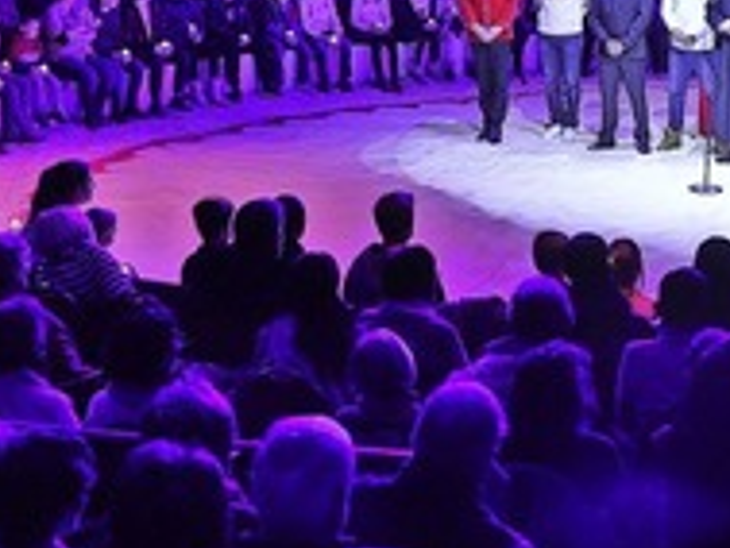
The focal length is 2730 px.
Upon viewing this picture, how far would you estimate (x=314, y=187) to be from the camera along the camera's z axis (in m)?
16.4

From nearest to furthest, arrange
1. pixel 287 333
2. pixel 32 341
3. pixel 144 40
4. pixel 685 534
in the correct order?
pixel 685 534
pixel 32 341
pixel 287 333
pixel 144 40

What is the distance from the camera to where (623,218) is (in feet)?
49.2

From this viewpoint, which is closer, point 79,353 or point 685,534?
point 685,534

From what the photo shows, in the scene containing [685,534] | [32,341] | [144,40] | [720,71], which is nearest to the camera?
[685,534]

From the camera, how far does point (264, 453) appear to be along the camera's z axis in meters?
4.53

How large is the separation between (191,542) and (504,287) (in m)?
9.08

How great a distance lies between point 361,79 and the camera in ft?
72.6

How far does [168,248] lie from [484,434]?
946 cm

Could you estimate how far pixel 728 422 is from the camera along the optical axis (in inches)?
202

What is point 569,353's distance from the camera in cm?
591

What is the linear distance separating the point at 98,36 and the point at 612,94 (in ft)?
14.0

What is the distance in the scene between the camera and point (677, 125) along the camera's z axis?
17392 millimetres

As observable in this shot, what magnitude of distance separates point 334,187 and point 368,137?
240 centimetres

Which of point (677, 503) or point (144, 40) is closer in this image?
point (677, 503)

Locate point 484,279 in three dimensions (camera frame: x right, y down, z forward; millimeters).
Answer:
(579, 28, 13239)

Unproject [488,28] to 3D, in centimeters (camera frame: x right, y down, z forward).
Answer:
(81, -161, 1794)

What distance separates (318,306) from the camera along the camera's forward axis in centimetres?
816

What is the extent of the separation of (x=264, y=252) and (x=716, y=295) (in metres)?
1.58

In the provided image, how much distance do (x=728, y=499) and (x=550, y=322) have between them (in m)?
1.94

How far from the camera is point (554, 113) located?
18.4 metres

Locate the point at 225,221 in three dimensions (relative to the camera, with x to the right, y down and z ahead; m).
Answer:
(-0.48, -0.18, 9.57)

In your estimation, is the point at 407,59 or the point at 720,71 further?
the point at 407,59
